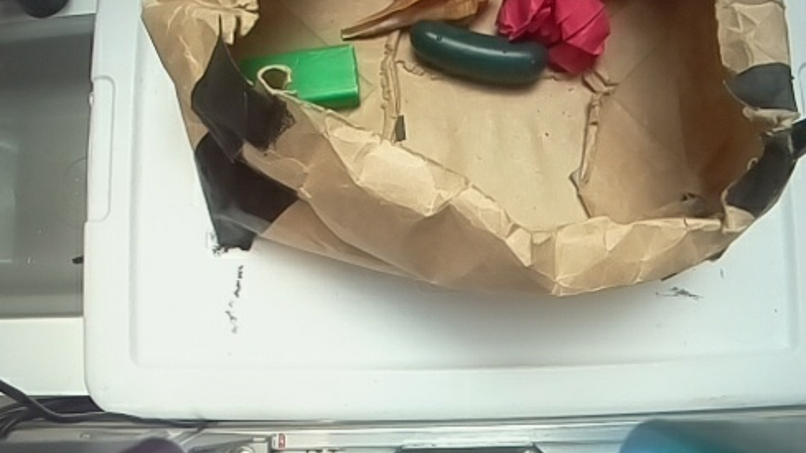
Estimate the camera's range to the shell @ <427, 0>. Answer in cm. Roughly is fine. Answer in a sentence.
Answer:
Measured from the camera, the shell @ <427, 0> is 28cm away.
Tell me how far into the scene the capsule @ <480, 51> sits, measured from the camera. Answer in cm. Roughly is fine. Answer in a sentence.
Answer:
Seen from the camera, the capsule @ <480, 51> lies at a depth of 28cm.
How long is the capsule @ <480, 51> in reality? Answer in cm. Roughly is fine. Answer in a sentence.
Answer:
The length of the capsule @ <480, 51> is about 7cm.
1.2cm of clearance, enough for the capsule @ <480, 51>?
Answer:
No.
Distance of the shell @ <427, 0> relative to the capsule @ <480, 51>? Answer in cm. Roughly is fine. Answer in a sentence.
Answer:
From the capsule @ <480, 51> to the shell @ <427, 0> it is 4cm.
